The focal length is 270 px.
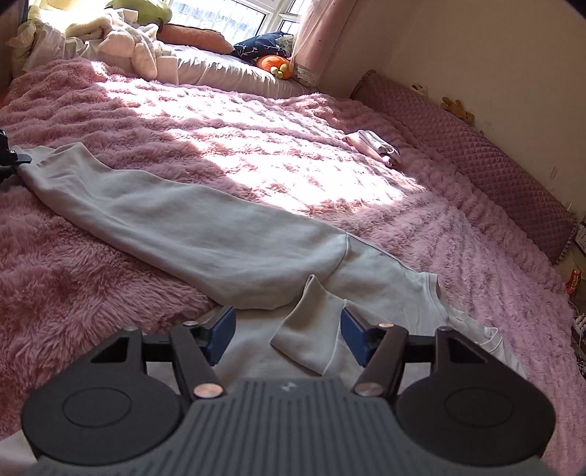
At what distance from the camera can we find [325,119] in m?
1.339

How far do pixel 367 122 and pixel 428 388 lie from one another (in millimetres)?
1759

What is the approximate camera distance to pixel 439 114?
1.664m

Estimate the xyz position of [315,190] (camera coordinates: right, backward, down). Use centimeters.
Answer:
(5.1, -52.0, -10.5)

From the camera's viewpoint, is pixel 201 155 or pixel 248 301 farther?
pixel 201 155

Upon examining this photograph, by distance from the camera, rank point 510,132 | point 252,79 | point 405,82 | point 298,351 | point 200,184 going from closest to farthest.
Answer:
point 298,351, point 200,184, point 252,79, point 510,132, point 405,82

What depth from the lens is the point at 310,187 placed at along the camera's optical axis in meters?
0.520

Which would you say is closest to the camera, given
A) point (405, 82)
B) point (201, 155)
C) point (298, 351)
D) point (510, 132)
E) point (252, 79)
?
point (298, 351)

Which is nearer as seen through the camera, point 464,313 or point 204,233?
point 204,233

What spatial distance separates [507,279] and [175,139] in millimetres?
1108

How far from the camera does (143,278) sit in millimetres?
220

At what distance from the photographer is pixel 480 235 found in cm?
112.0

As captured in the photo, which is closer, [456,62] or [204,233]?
[204,233]

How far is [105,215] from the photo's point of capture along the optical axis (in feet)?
0.782

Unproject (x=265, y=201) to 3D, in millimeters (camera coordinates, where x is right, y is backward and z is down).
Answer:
(-36, -413, -68)

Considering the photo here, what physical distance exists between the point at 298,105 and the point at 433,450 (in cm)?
146.9

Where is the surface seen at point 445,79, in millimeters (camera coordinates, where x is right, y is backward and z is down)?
(1301, -1694, -1380)

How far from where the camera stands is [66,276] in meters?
0.175

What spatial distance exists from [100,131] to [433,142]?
1987 mm

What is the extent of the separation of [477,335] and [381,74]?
2.392 metres

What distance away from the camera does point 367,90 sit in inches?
74.88

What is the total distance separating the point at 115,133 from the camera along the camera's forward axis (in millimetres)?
383

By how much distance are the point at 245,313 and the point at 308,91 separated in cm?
163.9
